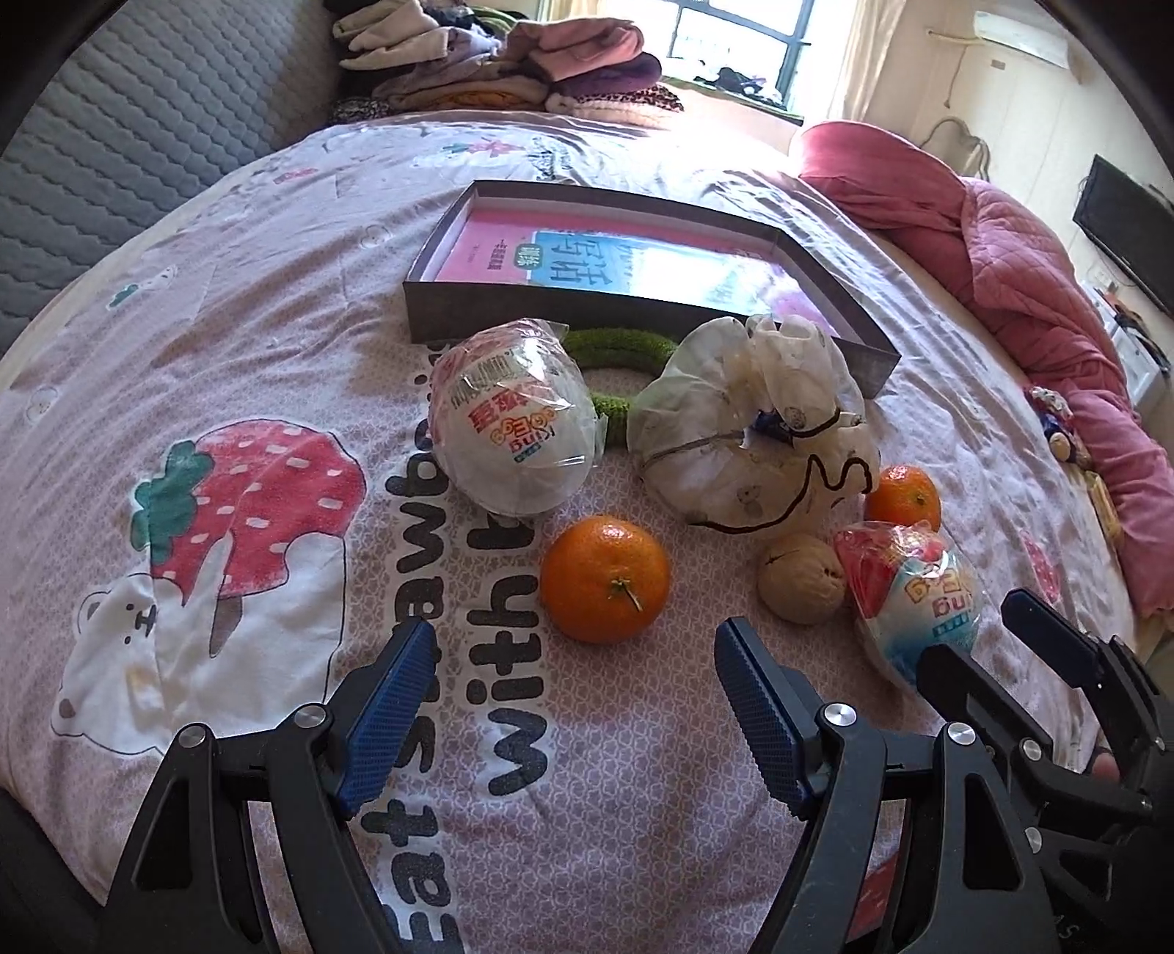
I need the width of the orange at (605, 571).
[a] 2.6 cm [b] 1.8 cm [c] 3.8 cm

c

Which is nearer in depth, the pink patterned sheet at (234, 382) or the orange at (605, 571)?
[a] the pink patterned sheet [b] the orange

b

